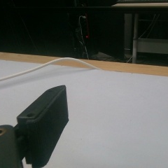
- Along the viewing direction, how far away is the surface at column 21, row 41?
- 155.6 centimeters
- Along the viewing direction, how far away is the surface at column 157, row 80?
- 33.2 centimeters
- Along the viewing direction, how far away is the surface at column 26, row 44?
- 159.1 centimeters
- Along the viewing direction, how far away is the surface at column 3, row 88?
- 37.3 centimeters
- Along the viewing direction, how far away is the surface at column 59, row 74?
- 40.6 centimeters
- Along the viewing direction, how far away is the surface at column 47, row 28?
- 160.6 centimeters
